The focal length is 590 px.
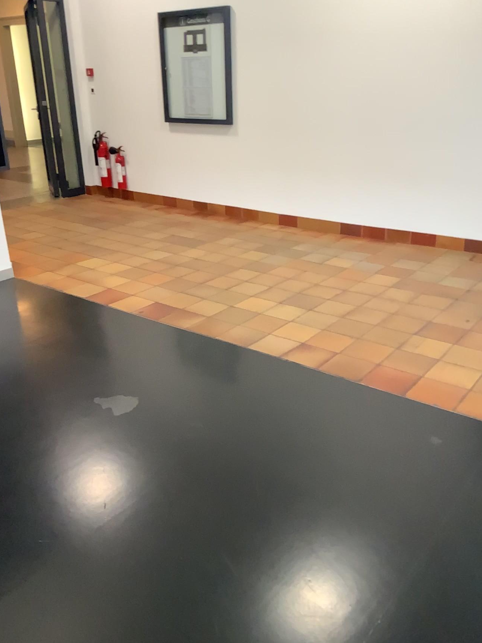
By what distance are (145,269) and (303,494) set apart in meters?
3.05

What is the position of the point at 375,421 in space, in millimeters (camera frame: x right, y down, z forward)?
(630, 467, 2769)

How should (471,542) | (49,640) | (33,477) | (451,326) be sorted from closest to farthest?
(49,640) → (471,542) → (33,477) → (451,326)

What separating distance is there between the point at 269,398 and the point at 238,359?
0.47 metres

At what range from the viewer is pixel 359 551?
2.01 metres

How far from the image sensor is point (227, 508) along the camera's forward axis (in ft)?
7.27

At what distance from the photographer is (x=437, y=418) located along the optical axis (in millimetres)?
2776

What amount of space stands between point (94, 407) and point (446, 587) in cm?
177

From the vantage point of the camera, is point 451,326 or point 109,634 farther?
point 451,326

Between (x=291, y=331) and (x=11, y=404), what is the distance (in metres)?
1.70

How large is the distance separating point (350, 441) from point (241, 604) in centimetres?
100

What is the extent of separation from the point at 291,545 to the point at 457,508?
2.12 feet

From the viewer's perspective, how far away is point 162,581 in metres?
1.90

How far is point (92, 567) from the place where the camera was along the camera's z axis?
1.96m

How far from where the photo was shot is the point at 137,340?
3.67 metres

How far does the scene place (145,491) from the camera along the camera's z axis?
2312mm

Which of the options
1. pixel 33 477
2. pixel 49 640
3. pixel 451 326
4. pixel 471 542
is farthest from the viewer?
pixel 451 326

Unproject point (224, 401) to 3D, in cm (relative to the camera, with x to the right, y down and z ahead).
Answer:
(-8, 40, 296)

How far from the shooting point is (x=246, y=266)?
196 inches

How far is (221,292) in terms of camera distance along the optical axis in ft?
14.5

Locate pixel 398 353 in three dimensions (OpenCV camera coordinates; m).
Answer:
(0.91, 0.19, 3.42)

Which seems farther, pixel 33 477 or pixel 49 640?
pixel 33 477

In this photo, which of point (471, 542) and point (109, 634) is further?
point (471, 542)
